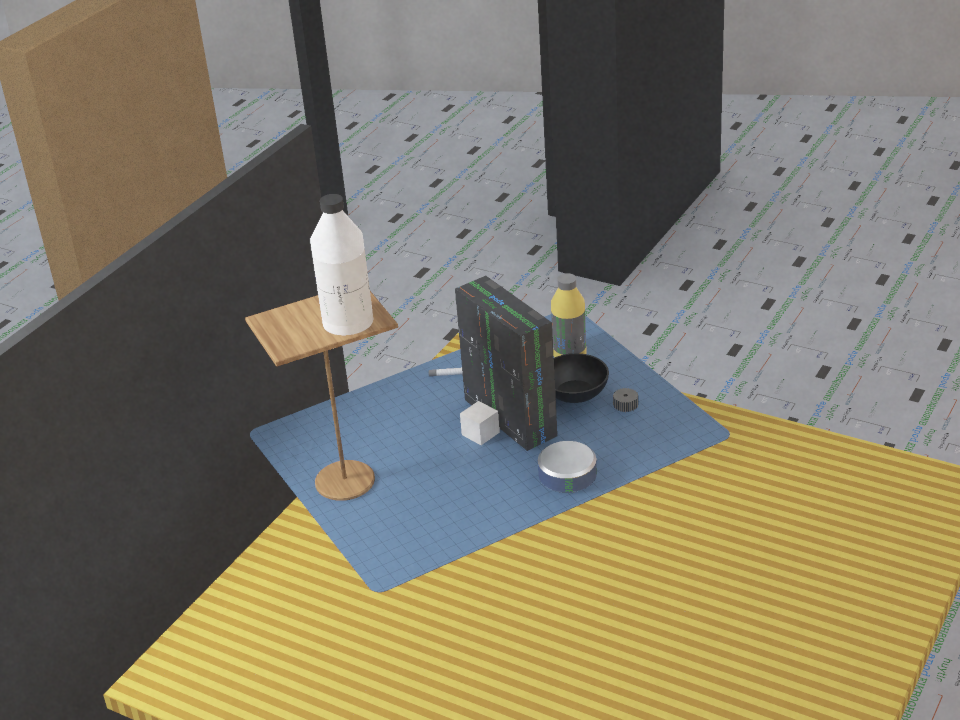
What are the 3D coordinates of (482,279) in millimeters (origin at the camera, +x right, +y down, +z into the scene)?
(4, -121, 2331)

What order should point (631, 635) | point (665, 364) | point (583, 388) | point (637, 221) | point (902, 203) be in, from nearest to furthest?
1. point (631, 635)
2. point (583, 388)
3. point (665, 364)
4. point (637, 221)
5. point (902, 203)

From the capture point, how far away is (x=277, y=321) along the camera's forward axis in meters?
2.130

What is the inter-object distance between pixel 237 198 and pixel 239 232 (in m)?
0.057

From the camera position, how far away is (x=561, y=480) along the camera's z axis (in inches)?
87.28

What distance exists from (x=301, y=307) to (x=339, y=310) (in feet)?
0.349

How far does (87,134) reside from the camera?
366.4 cm

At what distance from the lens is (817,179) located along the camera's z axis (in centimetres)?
483.7

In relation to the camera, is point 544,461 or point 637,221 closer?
point 544,461

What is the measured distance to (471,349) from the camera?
2347 mm

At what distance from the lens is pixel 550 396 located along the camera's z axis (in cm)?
229.4

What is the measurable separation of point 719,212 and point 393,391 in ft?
8.053

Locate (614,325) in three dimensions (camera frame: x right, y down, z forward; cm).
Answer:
(36.8, -9.4, 424.7)

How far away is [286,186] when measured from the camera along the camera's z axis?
2507 millimetres

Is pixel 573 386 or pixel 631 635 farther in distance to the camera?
pixel 573 386

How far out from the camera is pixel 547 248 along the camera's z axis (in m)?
4.605

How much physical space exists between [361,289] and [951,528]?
86.6 centimetres

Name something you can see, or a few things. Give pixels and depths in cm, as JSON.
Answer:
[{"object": "bottle", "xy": [341, 270], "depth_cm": 203.2}, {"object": "block", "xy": [479, 423], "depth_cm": 231.6}]
